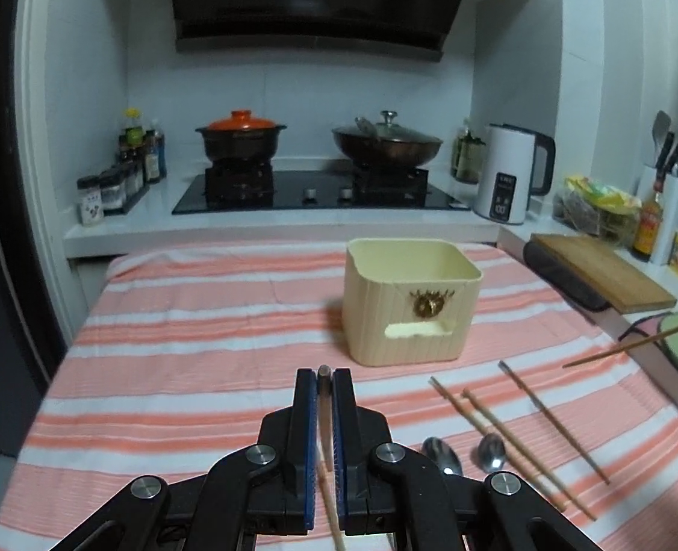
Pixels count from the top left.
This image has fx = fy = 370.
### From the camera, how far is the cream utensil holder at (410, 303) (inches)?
Depth: 16.6 in.

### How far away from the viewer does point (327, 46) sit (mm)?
The camera is 1079 mm from point (327, 46).

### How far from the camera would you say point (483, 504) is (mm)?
About 61 mm.

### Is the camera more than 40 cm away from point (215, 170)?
yes

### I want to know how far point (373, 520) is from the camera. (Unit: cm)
6.2 cm.

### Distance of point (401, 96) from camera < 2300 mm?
yes

